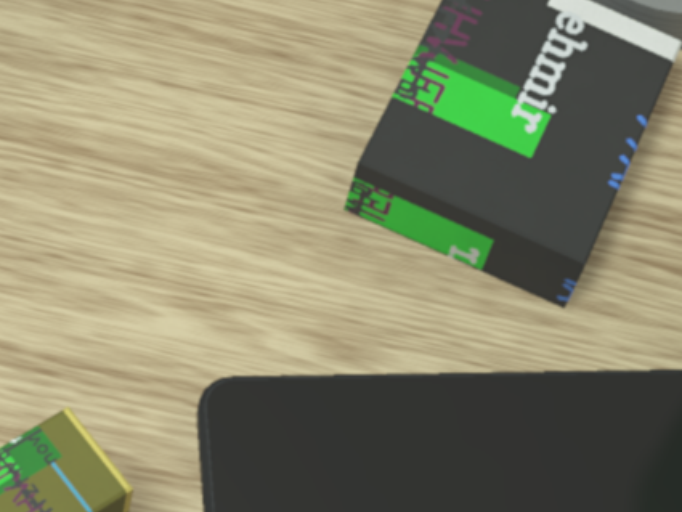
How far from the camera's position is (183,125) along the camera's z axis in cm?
66.9

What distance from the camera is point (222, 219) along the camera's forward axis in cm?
65.6

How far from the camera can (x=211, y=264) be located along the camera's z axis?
2.127 ft

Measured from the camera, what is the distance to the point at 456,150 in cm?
64.8

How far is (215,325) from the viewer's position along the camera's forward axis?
2.096 ft

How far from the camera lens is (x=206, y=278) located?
64.6 cm

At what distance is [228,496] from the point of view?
1.985 feet

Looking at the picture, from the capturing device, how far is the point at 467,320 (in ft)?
2.139

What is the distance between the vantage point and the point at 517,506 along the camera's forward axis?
2.021 feet
